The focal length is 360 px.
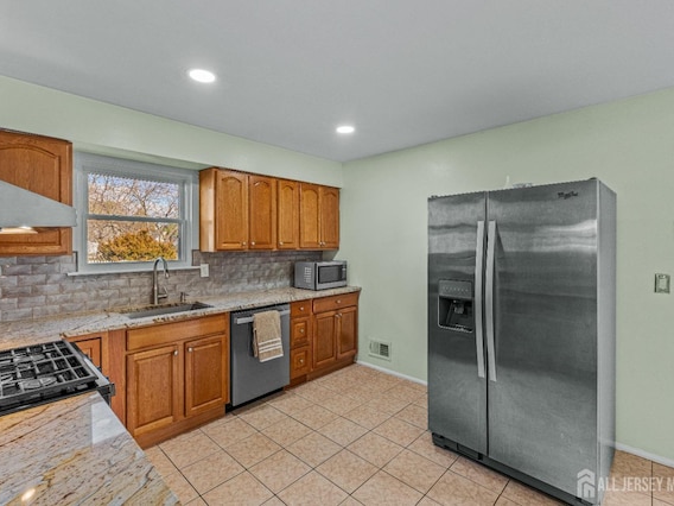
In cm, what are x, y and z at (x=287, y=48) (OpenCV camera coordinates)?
(-25, -104, 183)

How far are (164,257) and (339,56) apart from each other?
2.27 meters

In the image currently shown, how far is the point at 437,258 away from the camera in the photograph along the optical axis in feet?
8.17

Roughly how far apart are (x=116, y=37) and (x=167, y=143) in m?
1.13

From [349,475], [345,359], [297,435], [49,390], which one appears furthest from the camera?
[345,359]

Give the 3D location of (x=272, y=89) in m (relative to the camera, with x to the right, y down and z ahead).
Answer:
(-0.42, -1.05, 2.31)

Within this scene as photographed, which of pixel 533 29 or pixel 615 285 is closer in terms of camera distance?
pixel 533 29

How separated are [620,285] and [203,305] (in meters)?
3.13

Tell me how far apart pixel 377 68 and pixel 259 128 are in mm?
1339

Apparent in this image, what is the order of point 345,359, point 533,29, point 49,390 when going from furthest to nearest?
point 345,359 → point 533,29 → point 49,390

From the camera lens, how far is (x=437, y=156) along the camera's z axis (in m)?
3.49

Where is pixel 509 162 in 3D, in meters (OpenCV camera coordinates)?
(1.42, -0.75, 3.04)

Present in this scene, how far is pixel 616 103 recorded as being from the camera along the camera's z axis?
254 centimetres

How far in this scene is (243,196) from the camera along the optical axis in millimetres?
3358

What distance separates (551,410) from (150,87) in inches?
119

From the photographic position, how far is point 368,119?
287cm

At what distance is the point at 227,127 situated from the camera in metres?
3.01

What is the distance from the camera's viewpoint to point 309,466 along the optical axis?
7.57 feet

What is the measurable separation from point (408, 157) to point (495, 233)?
5.68 ft

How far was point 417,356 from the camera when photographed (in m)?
3.69

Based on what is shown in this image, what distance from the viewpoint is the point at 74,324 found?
2.23 metres

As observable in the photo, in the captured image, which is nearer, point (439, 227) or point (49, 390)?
point (49, 390)

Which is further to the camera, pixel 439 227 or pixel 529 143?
pixel 529 143
